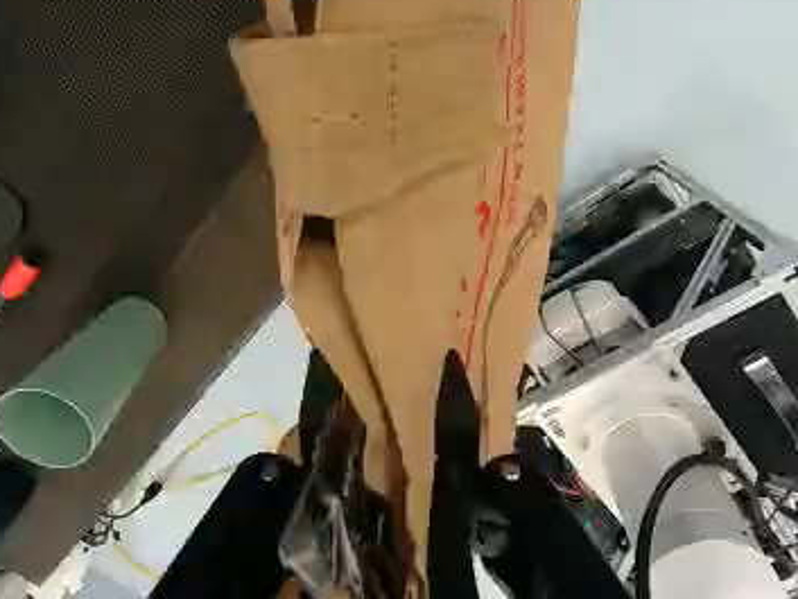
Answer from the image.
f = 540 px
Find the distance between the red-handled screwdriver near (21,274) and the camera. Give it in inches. The red-handled screwdriver near (21,274) sits about 22.8 in away.
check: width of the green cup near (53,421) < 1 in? No.
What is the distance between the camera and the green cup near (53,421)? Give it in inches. It's roughly 19.9 in from the lens.
